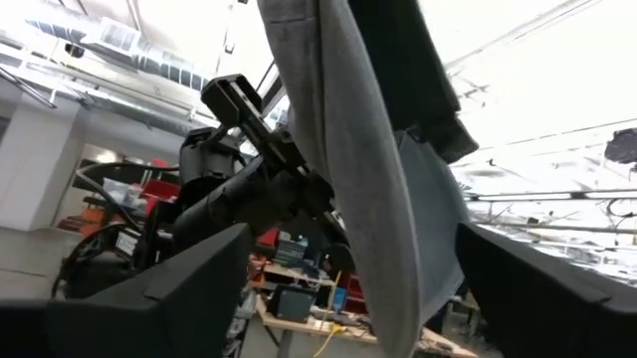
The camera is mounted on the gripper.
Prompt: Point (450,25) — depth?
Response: I'd estimate 261.2 cm.

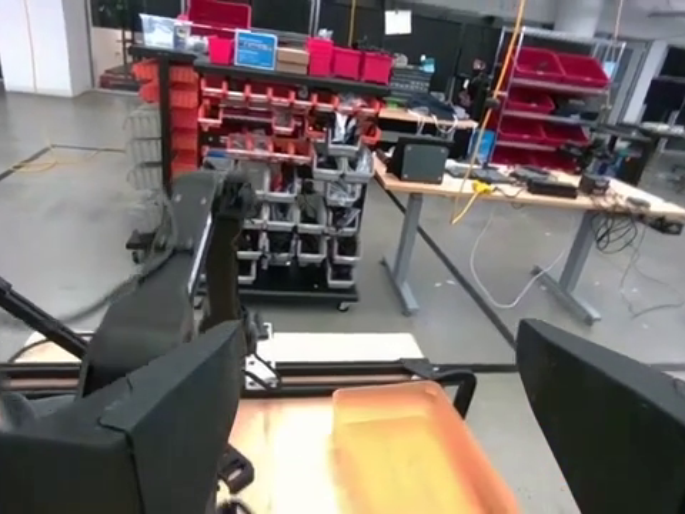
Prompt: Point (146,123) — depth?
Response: I'd estimate 255.6 cm.

